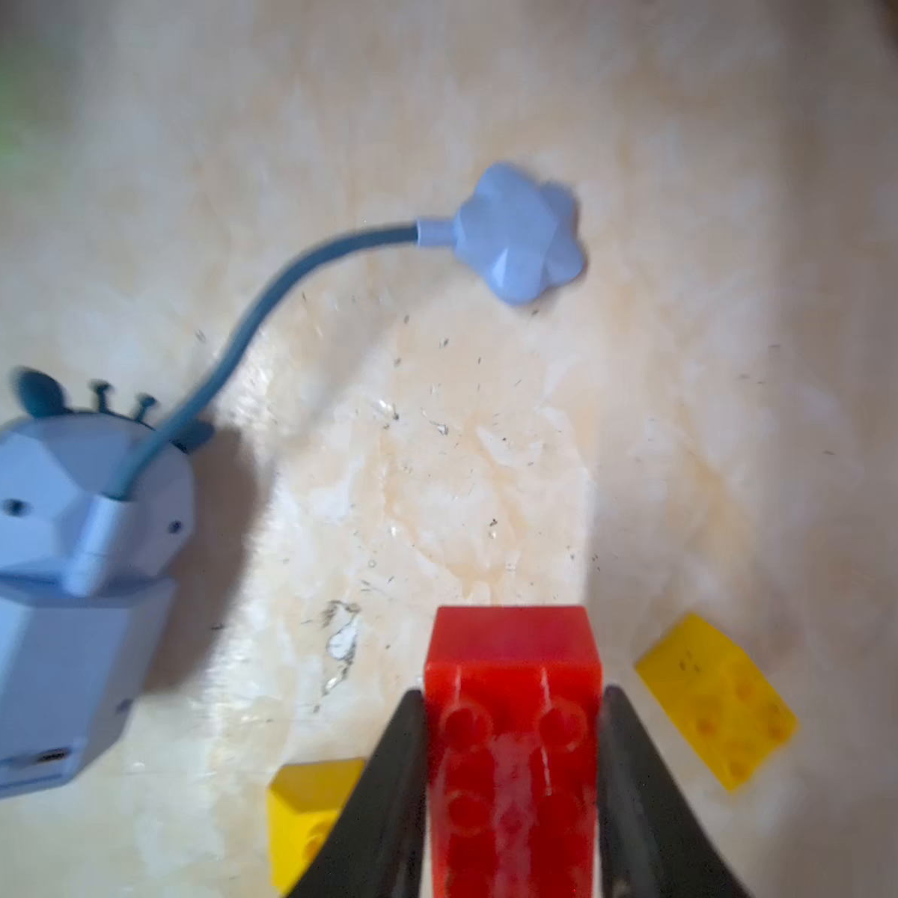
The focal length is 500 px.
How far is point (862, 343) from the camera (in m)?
0.206
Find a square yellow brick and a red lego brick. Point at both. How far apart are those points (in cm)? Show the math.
Square yellow brick: pixel (714, 694), depth ≈ 16.0 cm
Red lego brick: pixel (515, 668), depth ≈ 8.8 cm
Gap in the image plane ≈ 7.6 cm
Depth gap = 16.0 - 8.8 = 7.2 cm
Total distance = √(gap in the image plane² + depth gap²) = √(7.6² + 7.2²) = 10.5 cm
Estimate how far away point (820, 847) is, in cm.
20.0
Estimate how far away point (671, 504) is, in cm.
20.1
